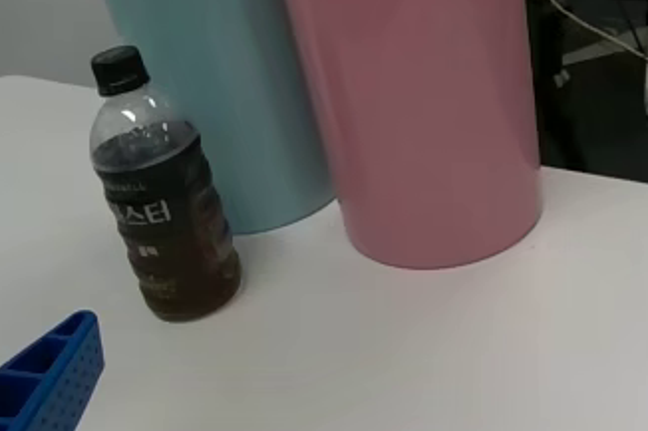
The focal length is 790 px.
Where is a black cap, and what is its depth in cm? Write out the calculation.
Position in the image: (118, 70)
Endpoints: (96, 78), (141, 63)
Size in pixels = sqrt((141 - 96)^2 + (78 - 63)^2) = 47 px
True size ≈ 2.8 cm
Depth = focal length * true size / size in pixels = 790 * 2.8 / 47 = 47.1 cm
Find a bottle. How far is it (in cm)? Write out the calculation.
Position in the image: (158, 181)
Endpoints: (108, 50), (208, 312)
Size in pixels = sqrt((208 - 108)^2 + (312 - 50)^2) = 280 px
True size ≈ 18.4 cm
Depth = focal length * true size / size in pixels = 790 * 18.4 / 280 = 51.9 cm
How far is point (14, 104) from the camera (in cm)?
97.8
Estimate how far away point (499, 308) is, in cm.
47.8
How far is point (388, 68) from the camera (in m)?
0.464
